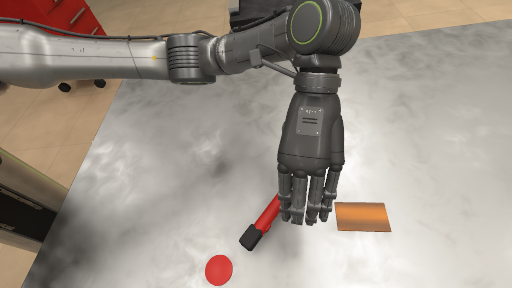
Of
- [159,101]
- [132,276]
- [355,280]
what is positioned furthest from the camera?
[159,101]

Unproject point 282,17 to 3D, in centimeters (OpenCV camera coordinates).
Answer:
(3.7, -17.9, 34.3)

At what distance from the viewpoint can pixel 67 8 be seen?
1932 millimetres

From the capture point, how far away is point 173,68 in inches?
20.42

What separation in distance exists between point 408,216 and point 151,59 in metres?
0.61

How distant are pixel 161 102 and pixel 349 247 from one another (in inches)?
26.83

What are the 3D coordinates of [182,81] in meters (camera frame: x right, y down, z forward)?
(-0.156, -0.133, 0.515)

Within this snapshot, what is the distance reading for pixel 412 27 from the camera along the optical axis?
7.326 ft

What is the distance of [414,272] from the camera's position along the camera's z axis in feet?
1.40

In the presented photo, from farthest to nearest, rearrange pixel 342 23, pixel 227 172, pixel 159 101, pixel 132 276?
pixel 159 101 → pixel 227 172 → pixel 132 276 → pixel 342 23

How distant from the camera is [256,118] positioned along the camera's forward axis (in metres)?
0.70

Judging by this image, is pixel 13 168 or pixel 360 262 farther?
pixel 13 168

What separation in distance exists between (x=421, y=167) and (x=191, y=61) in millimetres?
553

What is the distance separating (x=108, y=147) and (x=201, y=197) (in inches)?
13.82

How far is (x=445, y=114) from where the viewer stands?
2.042ft

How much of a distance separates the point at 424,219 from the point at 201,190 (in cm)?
47.5

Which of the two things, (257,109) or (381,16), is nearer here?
(257,109)

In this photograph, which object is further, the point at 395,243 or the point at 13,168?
the point at 13,168

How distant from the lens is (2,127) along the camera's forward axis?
2.13 metres

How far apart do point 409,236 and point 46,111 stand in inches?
111.12

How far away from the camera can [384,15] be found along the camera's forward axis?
95.15 inches

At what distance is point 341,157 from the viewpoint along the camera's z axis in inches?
12.85

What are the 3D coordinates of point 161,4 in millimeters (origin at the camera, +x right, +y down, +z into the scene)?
(-1288, -1901, 3312)
